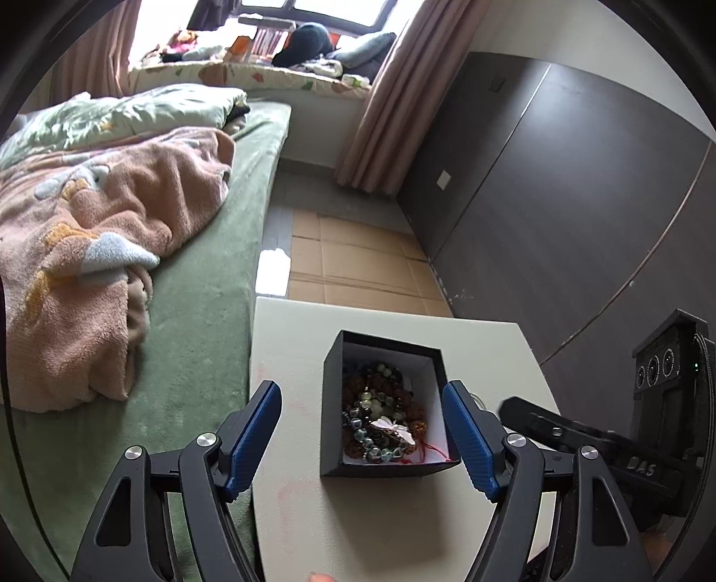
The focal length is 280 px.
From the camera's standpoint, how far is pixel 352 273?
43.57 inches

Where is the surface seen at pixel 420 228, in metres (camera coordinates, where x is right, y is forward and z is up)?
(0.338, 1.479, 0.465)

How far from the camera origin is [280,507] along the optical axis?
17.0cm

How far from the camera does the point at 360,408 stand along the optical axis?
221 millimetres

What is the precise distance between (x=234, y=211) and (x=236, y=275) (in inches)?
5.93

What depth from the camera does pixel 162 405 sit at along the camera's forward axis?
0.18m

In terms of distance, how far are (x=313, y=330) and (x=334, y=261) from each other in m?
0.86

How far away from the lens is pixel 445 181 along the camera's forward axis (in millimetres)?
1266

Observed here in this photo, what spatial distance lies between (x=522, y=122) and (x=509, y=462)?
4.023 feet

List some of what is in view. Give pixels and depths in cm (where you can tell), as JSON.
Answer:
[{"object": "pink blanket", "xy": [90, 251]}, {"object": "butterfly brooch", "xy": [394, 430], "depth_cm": 21.4}, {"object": "pale tabletop", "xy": [483, 345], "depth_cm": 38.7}, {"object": "green bed", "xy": [202, 314], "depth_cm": 25.7}]

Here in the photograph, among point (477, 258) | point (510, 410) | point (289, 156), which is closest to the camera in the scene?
point (510, 410)

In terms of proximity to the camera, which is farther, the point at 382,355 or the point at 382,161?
the point at 382,161

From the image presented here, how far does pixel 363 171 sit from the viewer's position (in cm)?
148.0

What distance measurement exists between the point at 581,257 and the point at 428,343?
646 millimetres

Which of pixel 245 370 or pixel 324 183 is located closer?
pixel 245 370

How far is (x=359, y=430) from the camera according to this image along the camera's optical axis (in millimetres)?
208

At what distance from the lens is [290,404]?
0.23m

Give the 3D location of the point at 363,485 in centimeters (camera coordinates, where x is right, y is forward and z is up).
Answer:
(0.2, 20.6, -15.2)
